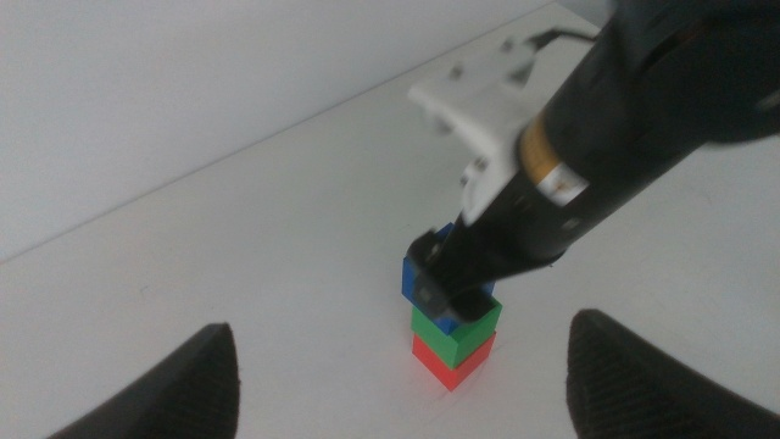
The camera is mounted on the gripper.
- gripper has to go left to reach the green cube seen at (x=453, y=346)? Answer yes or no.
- no
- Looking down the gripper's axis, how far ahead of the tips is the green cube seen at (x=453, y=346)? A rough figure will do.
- 24 cm or so.
